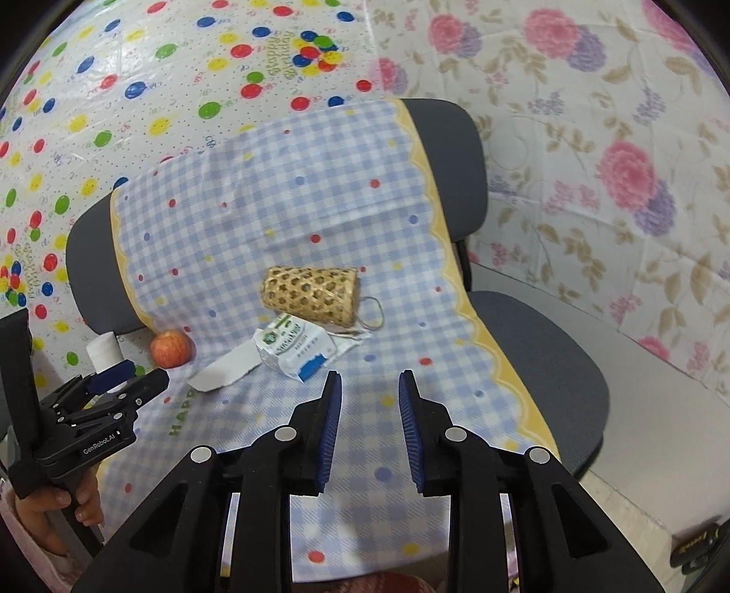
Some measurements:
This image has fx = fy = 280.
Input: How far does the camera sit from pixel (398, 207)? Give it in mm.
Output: 431 millimeters
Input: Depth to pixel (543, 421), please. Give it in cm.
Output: 22.8 centimeters
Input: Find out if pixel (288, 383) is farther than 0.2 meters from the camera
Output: Yes
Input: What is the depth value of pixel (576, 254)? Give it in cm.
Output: 40.8 centimeters
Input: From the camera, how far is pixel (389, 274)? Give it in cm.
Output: 46.0 centimeters
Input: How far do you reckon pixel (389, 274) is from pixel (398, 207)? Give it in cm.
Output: 11.1 centimeters
